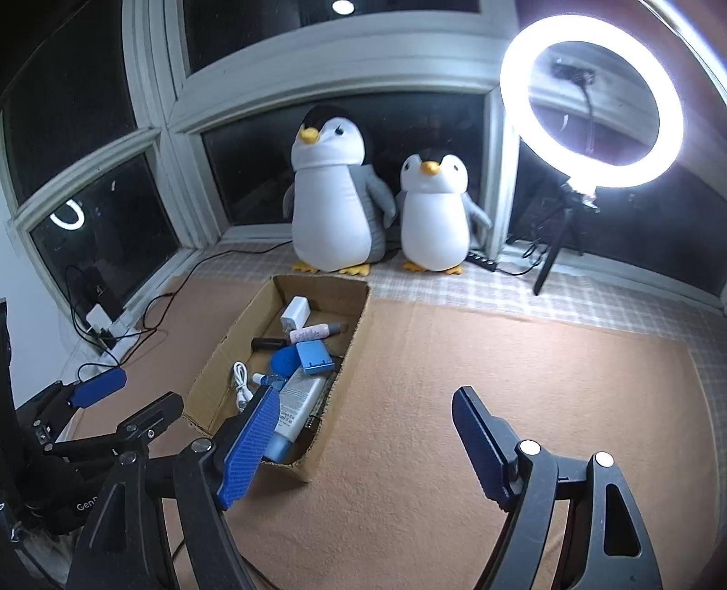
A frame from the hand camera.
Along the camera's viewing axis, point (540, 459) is 6.3 cm out.
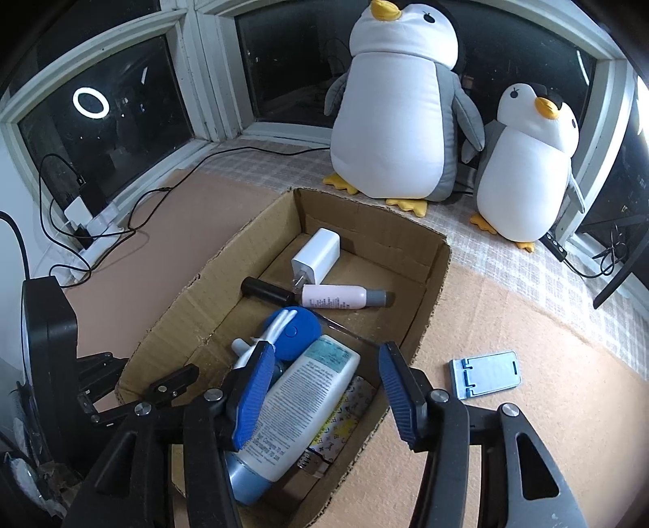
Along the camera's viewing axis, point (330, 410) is 15.5 cm out.
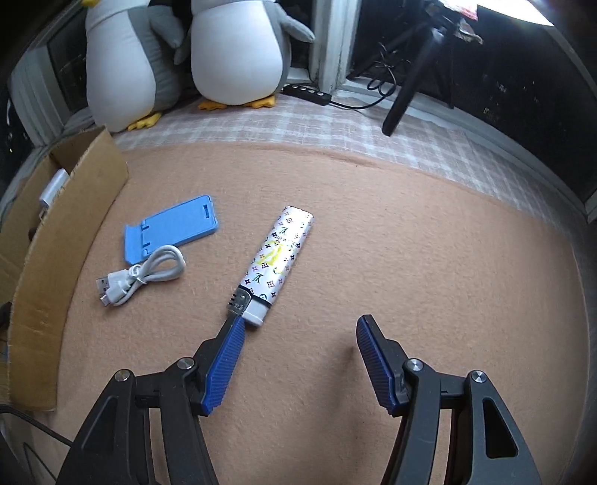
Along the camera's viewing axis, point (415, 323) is 13.5 cm out.
